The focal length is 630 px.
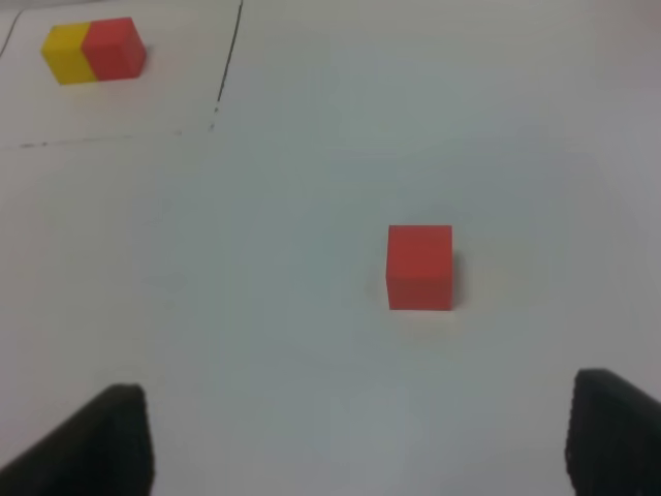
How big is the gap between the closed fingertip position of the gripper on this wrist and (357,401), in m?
0.26

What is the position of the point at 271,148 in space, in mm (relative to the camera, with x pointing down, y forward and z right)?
(-82, 516, -51)

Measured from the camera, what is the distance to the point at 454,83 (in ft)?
1.78

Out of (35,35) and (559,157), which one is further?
(35,35)

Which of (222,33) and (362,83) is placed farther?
(222,33)

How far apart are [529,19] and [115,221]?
410mm

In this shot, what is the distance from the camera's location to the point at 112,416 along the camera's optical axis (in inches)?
4.02

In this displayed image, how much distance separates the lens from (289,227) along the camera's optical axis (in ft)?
1.51

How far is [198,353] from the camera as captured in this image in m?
0.40

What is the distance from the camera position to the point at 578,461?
11.5 centimetres

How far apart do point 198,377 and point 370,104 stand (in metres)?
0.27

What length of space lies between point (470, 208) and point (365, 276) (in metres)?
0.10

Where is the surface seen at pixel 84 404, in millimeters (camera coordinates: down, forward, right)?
(95, 386, -151)

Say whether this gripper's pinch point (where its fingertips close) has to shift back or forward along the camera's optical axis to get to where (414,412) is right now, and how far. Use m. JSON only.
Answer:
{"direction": "forward", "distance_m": 0.243}

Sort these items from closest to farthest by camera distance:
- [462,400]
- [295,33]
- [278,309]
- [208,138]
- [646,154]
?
[462,400] → [278,309] → [646,154] → [208,138] → [295,33]

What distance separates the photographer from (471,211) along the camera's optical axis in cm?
45.1

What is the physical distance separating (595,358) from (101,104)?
0.46 metres

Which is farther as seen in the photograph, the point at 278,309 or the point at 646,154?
the point at 646,154

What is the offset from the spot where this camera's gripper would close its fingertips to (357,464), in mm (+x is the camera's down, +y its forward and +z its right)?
(89, 228, 11)

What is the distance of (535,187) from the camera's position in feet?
1.50

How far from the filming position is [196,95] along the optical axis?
1.866ft

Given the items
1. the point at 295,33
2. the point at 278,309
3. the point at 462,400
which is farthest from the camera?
the point at 295,33

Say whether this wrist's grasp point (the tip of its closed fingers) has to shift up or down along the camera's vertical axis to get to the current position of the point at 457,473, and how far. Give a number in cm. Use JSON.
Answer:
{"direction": "down", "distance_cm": 9.1}

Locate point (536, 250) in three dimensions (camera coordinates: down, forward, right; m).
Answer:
(0.001, 0.424, 0.137)

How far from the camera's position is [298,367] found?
38.9 cm

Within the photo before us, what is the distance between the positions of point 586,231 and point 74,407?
0.35 meters

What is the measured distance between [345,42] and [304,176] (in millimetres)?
174
